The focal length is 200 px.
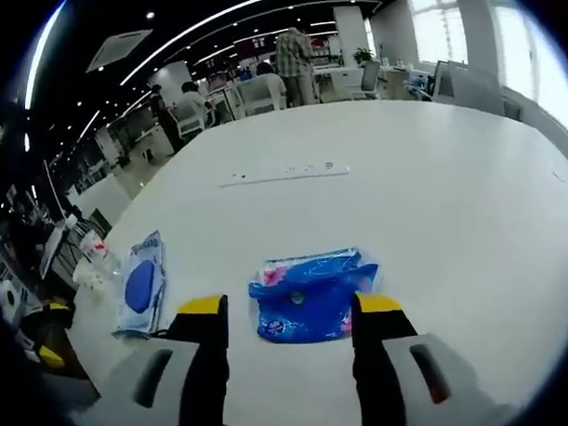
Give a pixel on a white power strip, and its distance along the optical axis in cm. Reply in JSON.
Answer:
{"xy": [285, 170], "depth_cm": 45.9}

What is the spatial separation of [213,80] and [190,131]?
109.6cm

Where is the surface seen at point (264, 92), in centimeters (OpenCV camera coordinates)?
(-24.3, -145.1, 205.7)

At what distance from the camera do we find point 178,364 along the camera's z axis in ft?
0.14

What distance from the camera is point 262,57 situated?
2.24m

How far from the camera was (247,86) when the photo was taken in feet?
6.76

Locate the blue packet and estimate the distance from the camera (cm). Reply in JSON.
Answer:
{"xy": [309, 293], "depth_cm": 20.5}

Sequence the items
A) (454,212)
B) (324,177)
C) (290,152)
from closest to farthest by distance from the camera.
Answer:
(454,212) → (324,177) → (290,152)

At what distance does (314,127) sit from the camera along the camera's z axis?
62.6cm

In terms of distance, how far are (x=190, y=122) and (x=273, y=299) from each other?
117.85 inches

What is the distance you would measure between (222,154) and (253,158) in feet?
0.55

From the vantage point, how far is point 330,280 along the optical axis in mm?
203

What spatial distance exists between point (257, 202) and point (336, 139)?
29.8 cm

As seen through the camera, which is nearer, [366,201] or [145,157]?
[366,201]

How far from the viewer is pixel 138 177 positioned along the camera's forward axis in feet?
11.37

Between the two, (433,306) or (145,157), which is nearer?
(433,306)

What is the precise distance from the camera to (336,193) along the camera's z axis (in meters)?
0.36

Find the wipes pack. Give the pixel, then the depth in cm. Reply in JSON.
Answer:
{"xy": [141, 284], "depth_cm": 27.6}

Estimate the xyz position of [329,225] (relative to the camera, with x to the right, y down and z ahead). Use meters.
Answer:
(0.072, 0.020, 0.308)

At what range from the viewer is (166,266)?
12.89 inches
